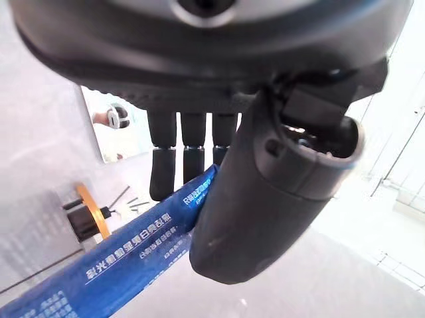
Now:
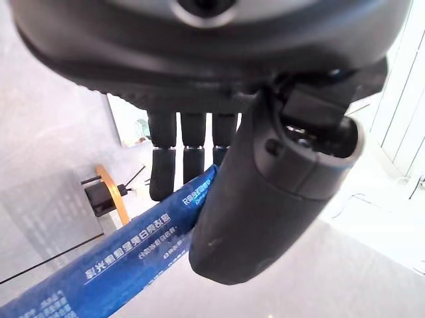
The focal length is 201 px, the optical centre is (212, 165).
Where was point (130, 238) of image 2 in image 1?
on the gripper
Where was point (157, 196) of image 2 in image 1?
on the gripper
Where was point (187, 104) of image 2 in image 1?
on the gripper
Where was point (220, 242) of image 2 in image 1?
on the gripper
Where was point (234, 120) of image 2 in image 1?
on the gripper
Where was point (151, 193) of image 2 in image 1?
on the gripper
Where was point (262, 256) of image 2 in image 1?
on the gripper
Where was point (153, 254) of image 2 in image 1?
on the gripper
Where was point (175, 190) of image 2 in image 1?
on the gripper
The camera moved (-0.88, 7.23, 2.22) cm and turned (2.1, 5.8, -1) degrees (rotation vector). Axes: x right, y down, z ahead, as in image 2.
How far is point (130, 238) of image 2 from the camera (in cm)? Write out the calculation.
In image 1: it moves with the camera, so can't triangulate
Estimated depth ≈ 6.5 cm
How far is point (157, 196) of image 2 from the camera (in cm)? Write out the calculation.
In image 1: it moves with the camera, so can't triangulate
Estimated depth ≈ 5.9 cm
